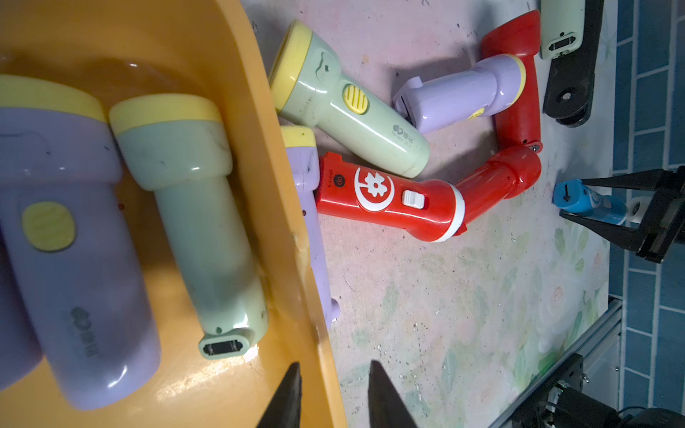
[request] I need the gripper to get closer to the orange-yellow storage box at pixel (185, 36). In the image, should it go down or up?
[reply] up
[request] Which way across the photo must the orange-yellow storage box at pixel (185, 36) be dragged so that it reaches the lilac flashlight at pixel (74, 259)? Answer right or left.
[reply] left
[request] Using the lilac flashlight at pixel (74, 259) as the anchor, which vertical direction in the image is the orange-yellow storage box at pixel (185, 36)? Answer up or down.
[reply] up
